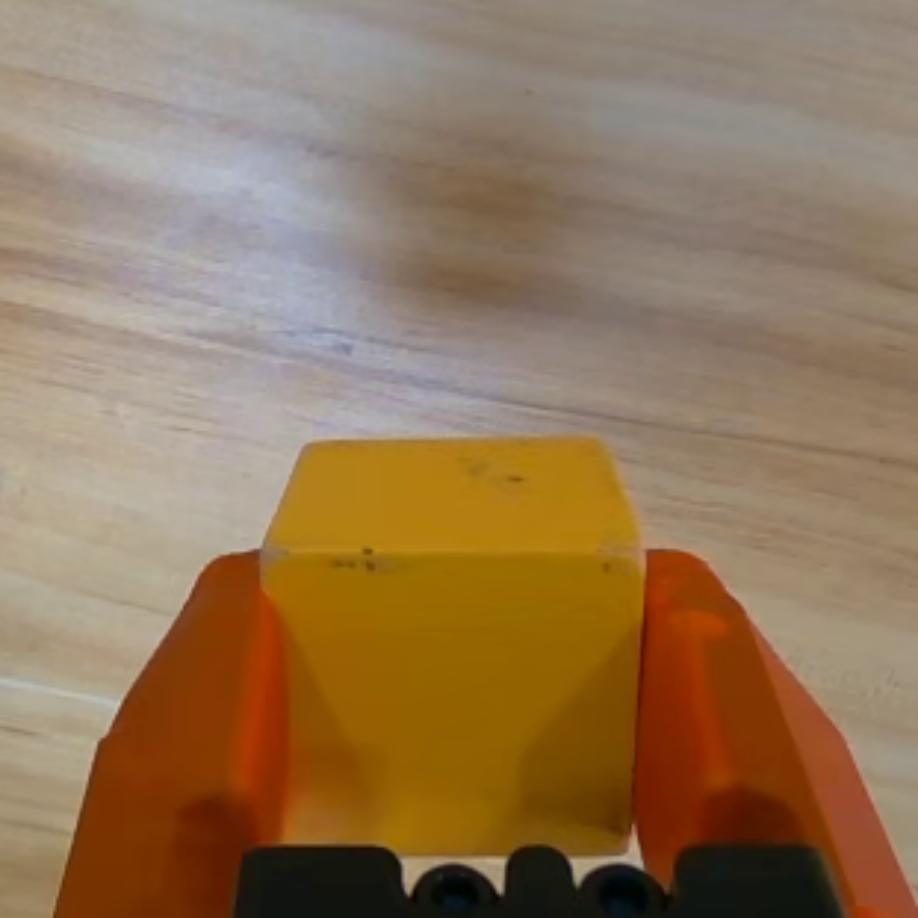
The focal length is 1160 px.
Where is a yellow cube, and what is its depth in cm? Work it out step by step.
Pixel: (450, 580)
Edge pixels: (287, 644), (639, 644)
Apparent size = 639 − 287 = 352 px
Actual size ≈ 3.9 cm
Depth = focal length × actual size / apparent size = 1160 × 3.9 / 352 = 12.9 cm
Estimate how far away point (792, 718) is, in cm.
10.8
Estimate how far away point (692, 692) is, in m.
0.11
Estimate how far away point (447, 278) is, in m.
0.23
